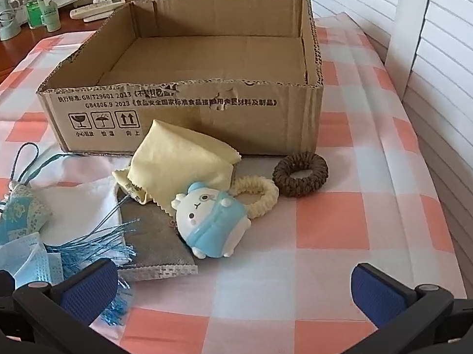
If the photo were rotated 90 degrees counterclockwise, would the plush toy appear below or above the brown knobbly scrunchie?
=> below
To drag the plush toy away from the brown knobbly scrunchie, should I pull it leftward in the picture?
=> yes
